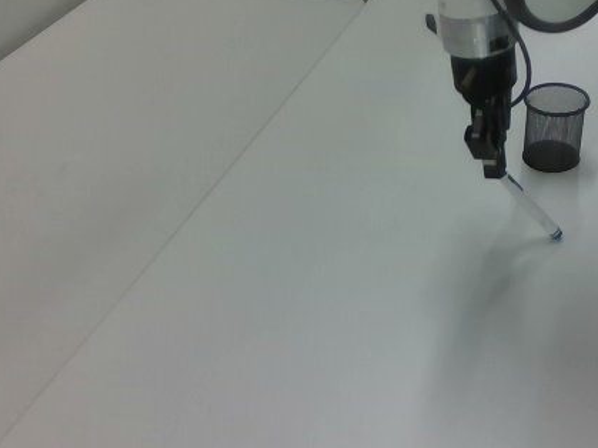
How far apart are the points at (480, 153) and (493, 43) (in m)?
0.147
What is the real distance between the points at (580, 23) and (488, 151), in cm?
21.7
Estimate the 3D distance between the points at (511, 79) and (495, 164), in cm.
12.0
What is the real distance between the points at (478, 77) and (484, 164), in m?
0.130
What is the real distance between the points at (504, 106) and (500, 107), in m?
0.027
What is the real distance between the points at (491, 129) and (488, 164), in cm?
5.5
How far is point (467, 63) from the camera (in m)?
0.977
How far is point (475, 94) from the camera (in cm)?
99.3
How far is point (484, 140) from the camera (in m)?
0.993
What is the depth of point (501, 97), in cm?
103.6
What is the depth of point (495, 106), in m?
1.019
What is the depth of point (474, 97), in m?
0.996
